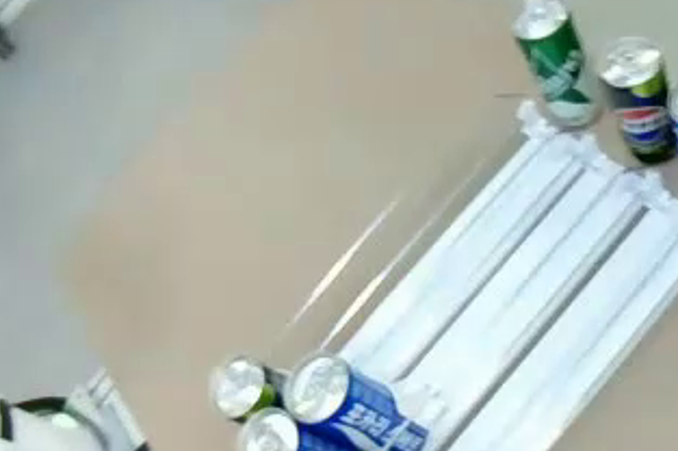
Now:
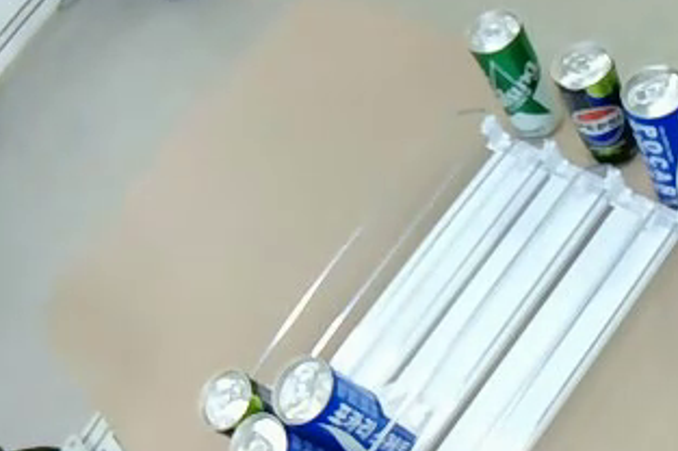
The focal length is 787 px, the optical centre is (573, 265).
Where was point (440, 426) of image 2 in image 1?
[455, 424]
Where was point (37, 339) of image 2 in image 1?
[53, 268]
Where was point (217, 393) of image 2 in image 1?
[229, 378]
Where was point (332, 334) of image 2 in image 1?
[350, 318]
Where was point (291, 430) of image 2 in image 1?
[303, 427]
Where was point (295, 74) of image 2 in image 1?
[327, 34]
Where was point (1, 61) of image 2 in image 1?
out of view
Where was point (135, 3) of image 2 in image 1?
out of view
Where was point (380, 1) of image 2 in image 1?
out of view
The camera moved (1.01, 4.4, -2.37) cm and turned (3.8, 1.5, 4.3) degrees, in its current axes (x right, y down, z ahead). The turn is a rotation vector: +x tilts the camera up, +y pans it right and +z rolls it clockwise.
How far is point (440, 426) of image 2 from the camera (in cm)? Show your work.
In image 1: (455, 424)
Lens distortion: small
Without the rotation = (455, 424) rotated by (-3.8, -1.5, -4.3) degrees = (446, 489)
Shift in y = 489 - 426 = 63 px
Pixels from centre = 489 - 265 = 224 px
Depth = (focal length × move down - pixels from centre × move ahead) / shift = (787 × 4.4 - 224 × (-2.37)) / 63 = (3462.8 - (-530.88)) / 63 = 3993.68 / 63 = 63.4 cm
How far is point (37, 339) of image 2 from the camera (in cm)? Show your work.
In image 1: (53, 268)
Lens distortion: too large to triangulate
Estimated depth ≈ 221.9 cm
